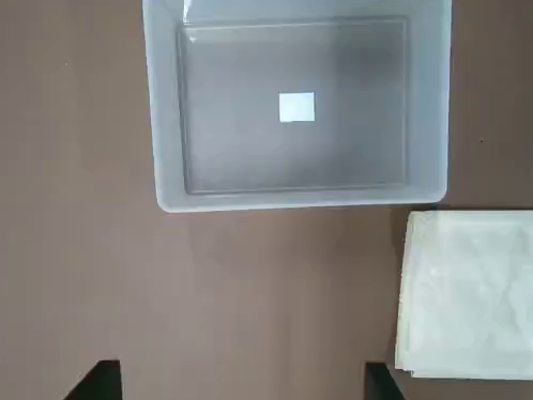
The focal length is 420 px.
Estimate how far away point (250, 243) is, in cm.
57.5
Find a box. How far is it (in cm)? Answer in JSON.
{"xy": [300, 88], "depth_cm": 54.5}
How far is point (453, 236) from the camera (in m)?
0.57
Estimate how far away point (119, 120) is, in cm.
55.2
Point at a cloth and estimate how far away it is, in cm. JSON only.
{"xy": [504, 289], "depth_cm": 57.5}
